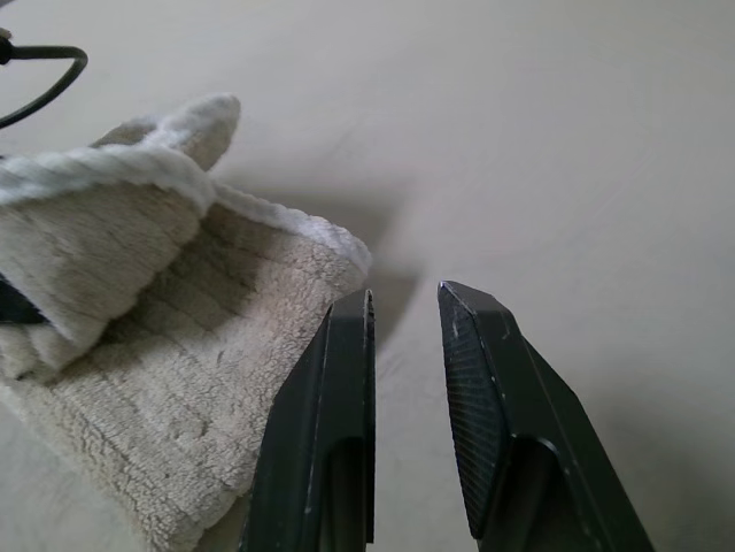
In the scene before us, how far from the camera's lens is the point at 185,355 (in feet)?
0.48

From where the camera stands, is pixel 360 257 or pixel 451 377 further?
pixel 360 257

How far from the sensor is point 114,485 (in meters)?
0.13

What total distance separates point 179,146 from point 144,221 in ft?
0.09

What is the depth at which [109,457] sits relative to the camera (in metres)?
0.14

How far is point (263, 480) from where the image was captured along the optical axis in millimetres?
57

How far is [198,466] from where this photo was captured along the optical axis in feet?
0.42

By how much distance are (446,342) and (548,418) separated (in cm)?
3.1

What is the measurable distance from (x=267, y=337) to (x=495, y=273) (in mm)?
88

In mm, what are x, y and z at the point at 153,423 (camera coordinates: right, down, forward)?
(-63, 44, 135)

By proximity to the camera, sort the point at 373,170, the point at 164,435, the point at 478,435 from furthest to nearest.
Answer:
the point at 373,170 → the point at 164,435 → the point at 478,435

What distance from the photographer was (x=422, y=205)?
8.06 inches

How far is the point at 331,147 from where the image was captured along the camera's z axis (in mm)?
249

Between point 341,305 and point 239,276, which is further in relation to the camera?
point 239,276

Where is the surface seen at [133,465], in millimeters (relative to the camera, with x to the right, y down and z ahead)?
(-68, 55, 132)

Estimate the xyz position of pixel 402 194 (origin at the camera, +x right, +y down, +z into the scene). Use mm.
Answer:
(18, -38, 212)

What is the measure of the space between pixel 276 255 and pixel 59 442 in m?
0.09

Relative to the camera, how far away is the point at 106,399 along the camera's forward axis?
0.466 ft

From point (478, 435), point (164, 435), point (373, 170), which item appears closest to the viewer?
point (478, 435)

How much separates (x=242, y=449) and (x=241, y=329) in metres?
0.04

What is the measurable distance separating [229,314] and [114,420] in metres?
0.05

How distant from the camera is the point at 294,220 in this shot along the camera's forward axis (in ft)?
0.52

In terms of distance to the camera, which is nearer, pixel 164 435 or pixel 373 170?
pixel 164 435
